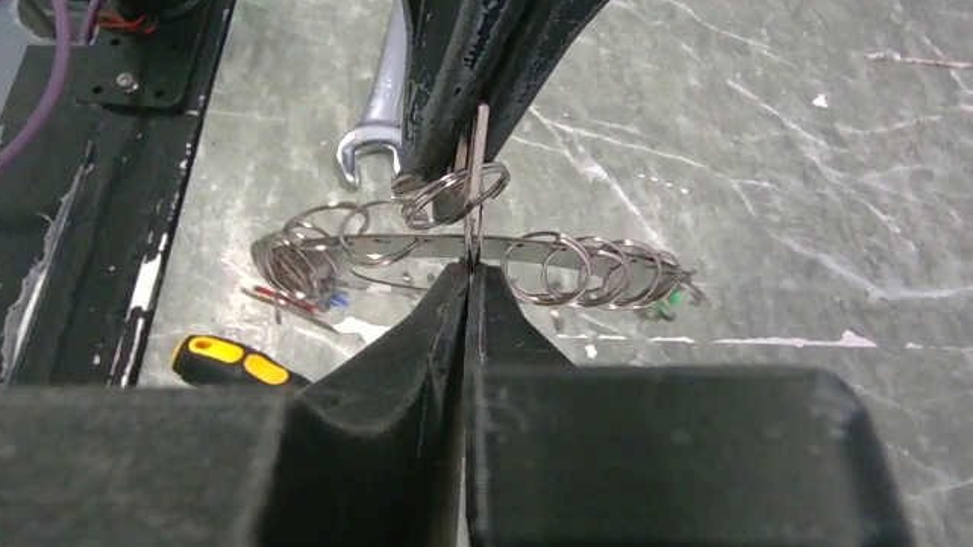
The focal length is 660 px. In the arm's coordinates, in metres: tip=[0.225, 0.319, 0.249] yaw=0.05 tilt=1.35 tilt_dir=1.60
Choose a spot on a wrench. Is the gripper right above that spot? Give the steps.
Wrench: at (373, 135)
Going straight down, the gripper lands at: (456, 435)
Error right in the picture ~ -0.061 m
Error up in the picture ~ 0.186 m
Picture right, in the arm's axes = (cos(yaw), sin(yaw)) = (cos(0.05), sin(0.05)) = (0.999, 0.050)
Picture up, in the arm's axes = (-sin(yaw), cos(yaw)) = (-0.050, 0.999)
Move = error right * picture right + error up * picture up = -0.061 * (0.999, 0.050) + 0.186 * (-0.050, 0.999) = (-0.070, 0.183) m
Target = tip + move = (0.225, 0.319) + (-0.070, 0.183) = (0.155, 0.502) m
Length of the move = sqrt((-0.070)**2 + 0.183**2) = 0.196 m
Lined up (within 0.02 m)? 0.196 >= 0.02, so no
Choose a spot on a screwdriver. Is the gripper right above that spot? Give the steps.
Screwdriver: at (212, 361)
Going straight down, the gripper lands at: (456, 435)
Error right in the picture ~ -0.129 m
Error up in the picture ~ 0.031 m
Picture right, in the arm's axes = (cos(yaw), sin(yaw)) = (cos(0.05), sin(0.05)) = (0.999, 0.050)
Picture up, in the arm's axes = (-sin(yaw), cos(yaw)) = (-0.050, 0.999)
Move = error right * picture right + error up * picture up = -0.129 * (0.999, 0.050) + 0.031 * (-0.050, 0.999) = (-0.130, 0.025) m
Target = tip + move = (0.225, 0.319) + (-0.130, 0.025) = (0.095, 0.344) m
Length of the move = sqrt((-0.130)**2 + 0.025**2) = 0.132 m
Lined up (within 0.02 m)? 0.132 >= 0.02, so no
